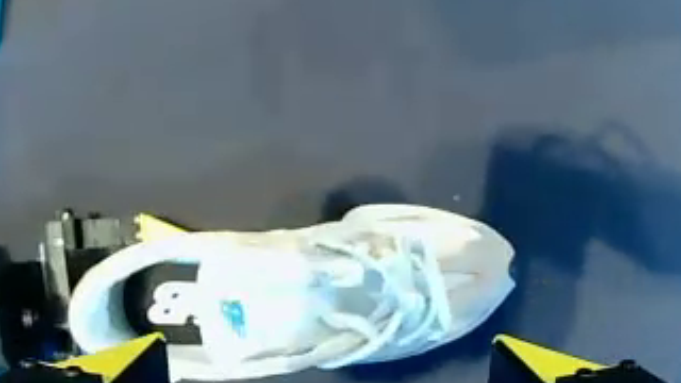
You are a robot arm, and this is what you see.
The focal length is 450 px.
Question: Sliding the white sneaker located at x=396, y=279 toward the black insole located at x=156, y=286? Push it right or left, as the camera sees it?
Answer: left

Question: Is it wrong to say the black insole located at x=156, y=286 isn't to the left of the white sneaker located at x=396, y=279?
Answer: yes

